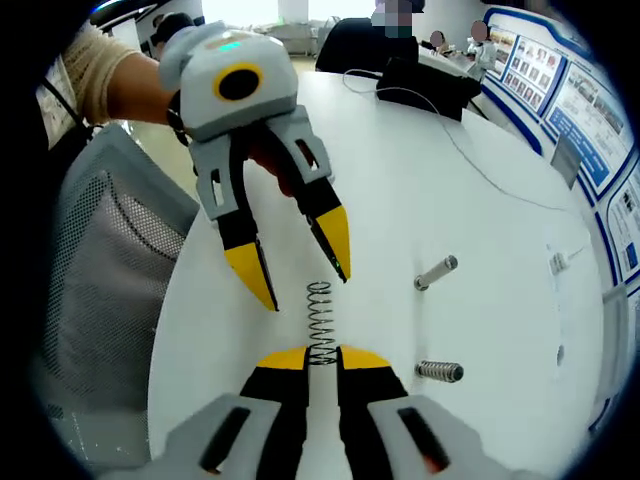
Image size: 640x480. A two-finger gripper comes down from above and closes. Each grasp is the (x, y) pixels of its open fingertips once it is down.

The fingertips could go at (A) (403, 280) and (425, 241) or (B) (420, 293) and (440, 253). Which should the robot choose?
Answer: B

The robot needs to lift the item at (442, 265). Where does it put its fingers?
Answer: [[412, 256], [454, 291]]

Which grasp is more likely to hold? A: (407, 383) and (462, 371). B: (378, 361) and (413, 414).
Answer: A

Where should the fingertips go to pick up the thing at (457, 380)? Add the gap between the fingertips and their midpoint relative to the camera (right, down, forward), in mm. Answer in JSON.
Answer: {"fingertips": [[425, 342], [449, 396]], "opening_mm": 60, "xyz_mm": [94, 102, 132]}

